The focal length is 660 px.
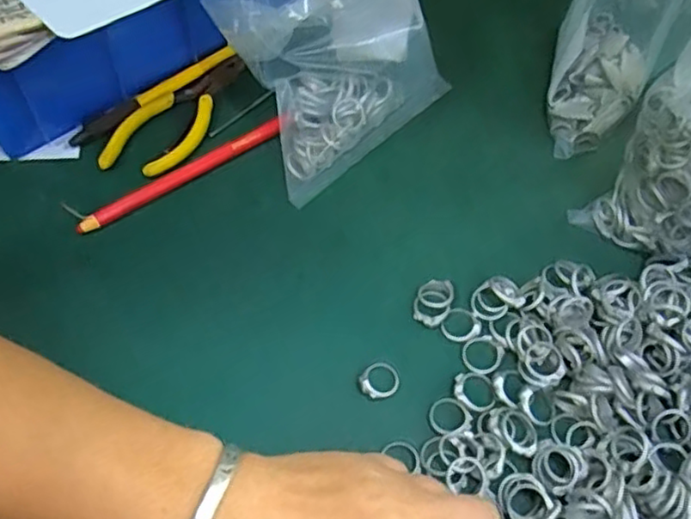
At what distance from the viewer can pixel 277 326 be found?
1.187 ft

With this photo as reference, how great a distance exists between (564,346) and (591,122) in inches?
6.41

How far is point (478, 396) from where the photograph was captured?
0.342 metres

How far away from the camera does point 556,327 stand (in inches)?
13.98

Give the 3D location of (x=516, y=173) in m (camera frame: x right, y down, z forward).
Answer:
(0.110, -0.056, 0.424)

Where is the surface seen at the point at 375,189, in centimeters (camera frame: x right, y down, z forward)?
(1.9, -4.4, 41.2)

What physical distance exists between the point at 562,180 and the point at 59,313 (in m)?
0.315

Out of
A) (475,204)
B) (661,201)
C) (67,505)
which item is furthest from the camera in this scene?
(475,204)

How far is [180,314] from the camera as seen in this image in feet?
1.204

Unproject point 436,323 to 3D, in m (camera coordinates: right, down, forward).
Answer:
(0.050, 0.035, 0.362)

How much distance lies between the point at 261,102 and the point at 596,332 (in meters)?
0.253

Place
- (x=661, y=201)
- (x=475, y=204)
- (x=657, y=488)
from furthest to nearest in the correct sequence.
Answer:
(x=475, y=204) → (x=661, y=201) → (x=657, y=488)

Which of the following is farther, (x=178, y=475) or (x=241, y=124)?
(x=241, y=124)

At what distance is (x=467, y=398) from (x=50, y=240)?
0.251 m

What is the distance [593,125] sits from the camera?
1.408 ft

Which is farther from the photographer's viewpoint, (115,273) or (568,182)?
(568,182)

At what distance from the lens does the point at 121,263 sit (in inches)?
14.89

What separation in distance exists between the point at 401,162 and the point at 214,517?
260 mm

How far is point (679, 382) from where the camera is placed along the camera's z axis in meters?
0.340

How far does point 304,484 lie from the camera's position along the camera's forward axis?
0.823 ft

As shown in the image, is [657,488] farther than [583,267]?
No

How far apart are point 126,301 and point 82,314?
0.080 ft

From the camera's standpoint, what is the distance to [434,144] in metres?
0.435
